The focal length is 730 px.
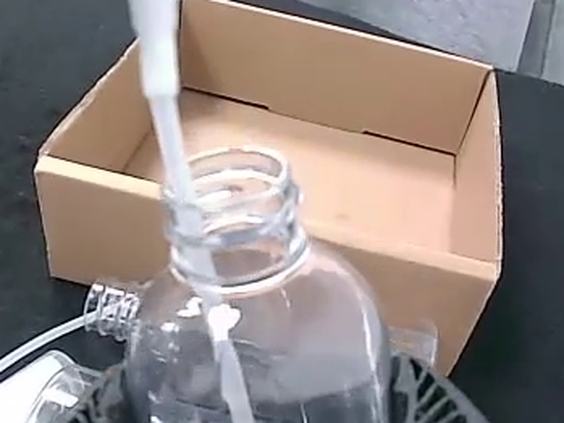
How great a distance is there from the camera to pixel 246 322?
0.361ft

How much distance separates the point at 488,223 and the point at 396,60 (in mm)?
108

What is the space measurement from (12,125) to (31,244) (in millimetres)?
79

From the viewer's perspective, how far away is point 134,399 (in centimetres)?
11.7

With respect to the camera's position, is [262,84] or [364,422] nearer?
[364,422]

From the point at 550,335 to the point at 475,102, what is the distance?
118mm

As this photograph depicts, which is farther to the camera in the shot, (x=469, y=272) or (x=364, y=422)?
(x=469, y=272)

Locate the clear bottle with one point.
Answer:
(265, 312)

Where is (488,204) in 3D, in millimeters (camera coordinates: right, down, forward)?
(77, -3, 270)

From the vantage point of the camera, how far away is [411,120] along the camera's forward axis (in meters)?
0.356

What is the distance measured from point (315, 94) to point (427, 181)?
6.9 cm

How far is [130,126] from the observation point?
0.317m

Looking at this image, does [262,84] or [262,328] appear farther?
[262,84]

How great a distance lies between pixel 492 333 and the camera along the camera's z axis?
27.8cm

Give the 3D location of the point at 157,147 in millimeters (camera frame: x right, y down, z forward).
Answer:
(-56, -29, 333)

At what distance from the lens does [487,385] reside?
25.9cm

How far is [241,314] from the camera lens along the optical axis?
110 millimetres

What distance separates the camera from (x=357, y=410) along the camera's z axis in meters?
0.114
